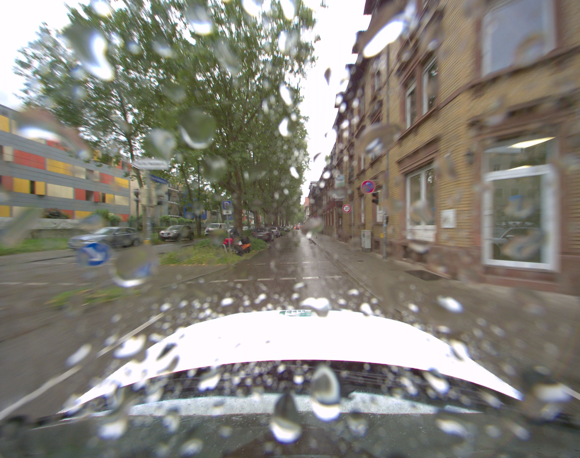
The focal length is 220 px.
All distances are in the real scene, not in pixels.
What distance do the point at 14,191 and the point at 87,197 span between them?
904 centimetres

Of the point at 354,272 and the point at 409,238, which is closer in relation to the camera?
the point at 354,272

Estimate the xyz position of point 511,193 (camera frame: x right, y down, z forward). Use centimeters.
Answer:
(525, -82, 523)

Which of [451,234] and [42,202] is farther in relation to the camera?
[42,202]

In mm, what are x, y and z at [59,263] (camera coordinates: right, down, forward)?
(-5525, 840, 5110)

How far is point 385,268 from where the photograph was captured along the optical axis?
24.5 feet

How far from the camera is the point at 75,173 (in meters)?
27.0

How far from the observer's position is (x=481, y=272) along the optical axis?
5337 millimetres

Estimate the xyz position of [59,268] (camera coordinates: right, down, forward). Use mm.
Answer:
(-5516, 939, 5100)

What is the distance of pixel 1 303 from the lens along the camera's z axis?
4.55 m

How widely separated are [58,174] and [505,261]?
38.6 m

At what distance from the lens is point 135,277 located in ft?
19.1

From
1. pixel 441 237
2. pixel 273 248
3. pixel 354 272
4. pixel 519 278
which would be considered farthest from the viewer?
pixel 273 248

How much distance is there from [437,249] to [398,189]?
3338 mm

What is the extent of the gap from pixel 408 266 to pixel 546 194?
371 centimetres

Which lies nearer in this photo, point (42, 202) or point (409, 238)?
point (409, 238)

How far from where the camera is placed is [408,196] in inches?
339

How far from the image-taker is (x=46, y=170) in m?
23.8

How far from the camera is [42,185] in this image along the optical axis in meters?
23.2

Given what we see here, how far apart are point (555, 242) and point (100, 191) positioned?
41815 millimetres

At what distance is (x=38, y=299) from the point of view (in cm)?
484

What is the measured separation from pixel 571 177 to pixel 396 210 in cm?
493

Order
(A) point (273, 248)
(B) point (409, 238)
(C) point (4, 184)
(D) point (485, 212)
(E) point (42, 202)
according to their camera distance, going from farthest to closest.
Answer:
(E) point (42, 202), (C) point (4, 184), (A) point (273, 248), (B) point (409, 238), (D) point (485, 212)
